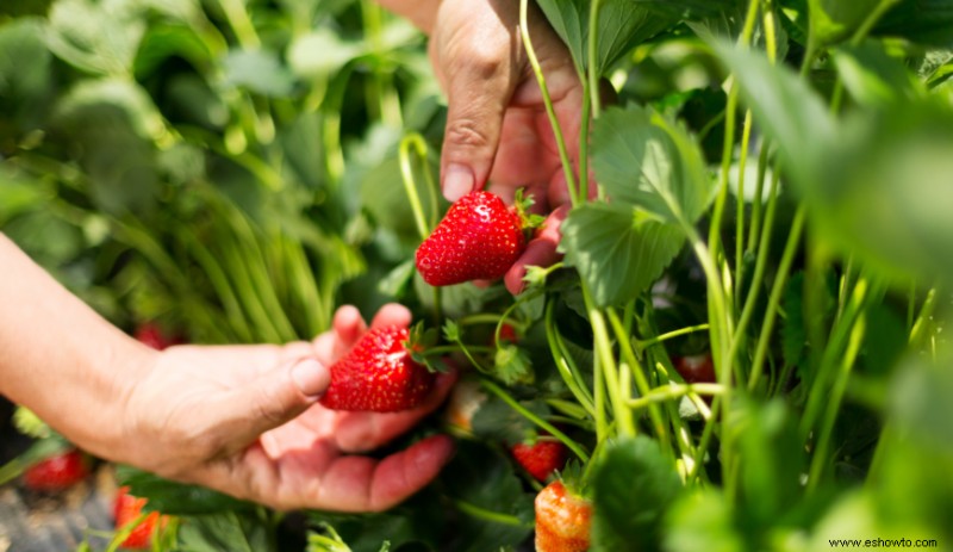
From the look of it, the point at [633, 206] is 376 millimetres from the camera.
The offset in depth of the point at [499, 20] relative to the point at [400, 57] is -179 millimetres.
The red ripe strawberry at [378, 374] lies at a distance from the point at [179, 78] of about 244 millimetres.
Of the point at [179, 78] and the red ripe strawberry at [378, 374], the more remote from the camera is the point at [179, 78].
